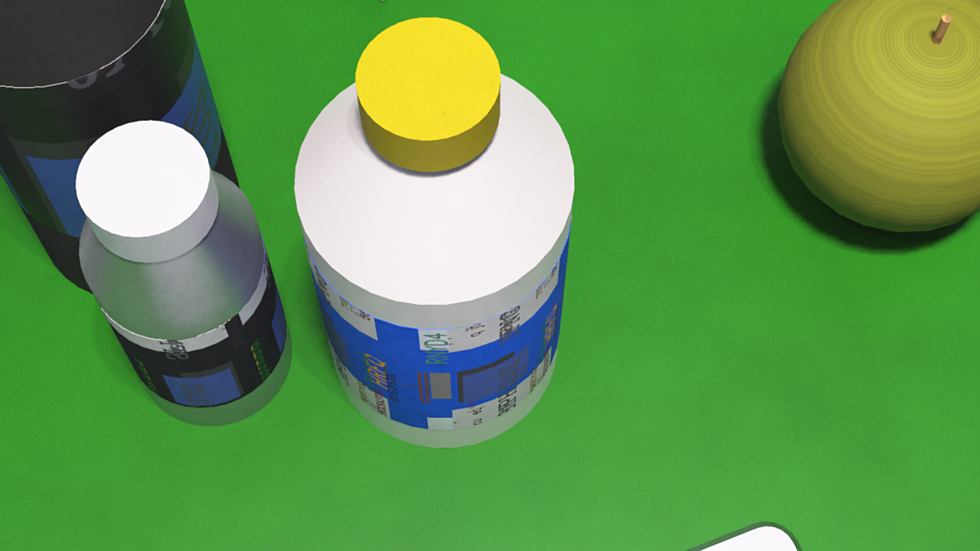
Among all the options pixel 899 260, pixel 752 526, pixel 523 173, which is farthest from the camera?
pixel 899 260

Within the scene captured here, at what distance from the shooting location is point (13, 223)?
0.462 meters

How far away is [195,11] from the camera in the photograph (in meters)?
0.494

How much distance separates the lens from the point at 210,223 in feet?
1.172

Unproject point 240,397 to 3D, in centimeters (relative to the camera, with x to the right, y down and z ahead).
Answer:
(-6.8, 3.3, 42.1)

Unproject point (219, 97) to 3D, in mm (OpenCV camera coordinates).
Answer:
(-84, -55, 481)

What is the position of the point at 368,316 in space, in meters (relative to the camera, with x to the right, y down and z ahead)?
(-0.028, 0.009, 0.359)

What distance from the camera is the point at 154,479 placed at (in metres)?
0.427

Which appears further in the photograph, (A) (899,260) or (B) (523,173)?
(A) (899,260)

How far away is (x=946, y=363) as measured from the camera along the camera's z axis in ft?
1.451

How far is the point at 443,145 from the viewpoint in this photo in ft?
1.037

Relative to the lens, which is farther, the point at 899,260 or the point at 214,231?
the point at 899,260

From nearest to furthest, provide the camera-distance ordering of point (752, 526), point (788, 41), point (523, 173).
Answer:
point (523, 173) < point (752, 526) < point (788, 41)

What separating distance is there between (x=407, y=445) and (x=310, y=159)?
0.358 ft

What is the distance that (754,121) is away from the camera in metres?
0.477

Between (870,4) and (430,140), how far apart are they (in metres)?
0.165

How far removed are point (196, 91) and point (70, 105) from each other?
0.148ft

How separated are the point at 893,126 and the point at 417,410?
146 millimetres

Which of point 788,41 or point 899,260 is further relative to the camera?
point 788,41

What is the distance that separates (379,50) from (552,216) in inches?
2.22

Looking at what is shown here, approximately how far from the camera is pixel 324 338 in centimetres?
44.6

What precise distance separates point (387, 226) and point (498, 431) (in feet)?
0.363

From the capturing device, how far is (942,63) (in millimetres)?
408
